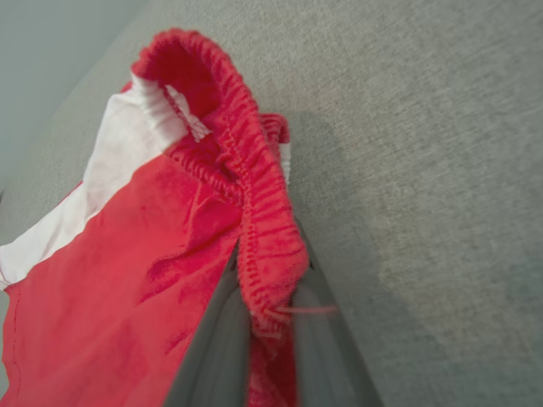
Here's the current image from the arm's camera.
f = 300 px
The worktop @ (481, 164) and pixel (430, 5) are 5.9 cm apart.
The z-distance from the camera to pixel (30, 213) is 28.5 cm.
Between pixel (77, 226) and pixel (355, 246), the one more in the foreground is pixel (355, 246).
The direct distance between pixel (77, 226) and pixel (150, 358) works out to 11.4 cm.
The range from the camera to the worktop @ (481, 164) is 8.5 cm.
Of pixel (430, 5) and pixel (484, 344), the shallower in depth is pixel (484, 344).
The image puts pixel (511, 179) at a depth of 8.1 cm.
